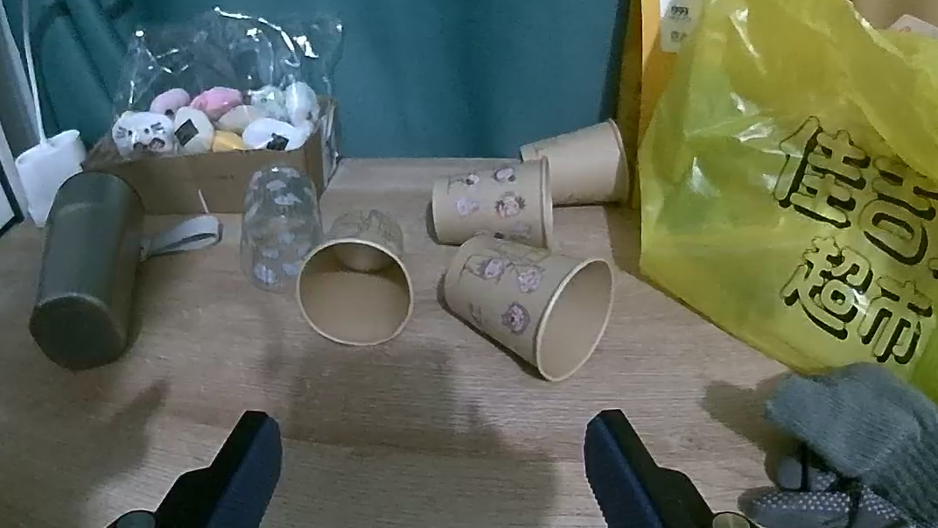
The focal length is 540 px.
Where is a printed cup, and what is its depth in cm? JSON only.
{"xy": [544, 304], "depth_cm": 27.2}
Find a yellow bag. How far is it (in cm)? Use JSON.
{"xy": [850, 193], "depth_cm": 25.7}
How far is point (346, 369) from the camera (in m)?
0.327
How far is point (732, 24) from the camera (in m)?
0.265
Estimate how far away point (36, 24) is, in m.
0.434
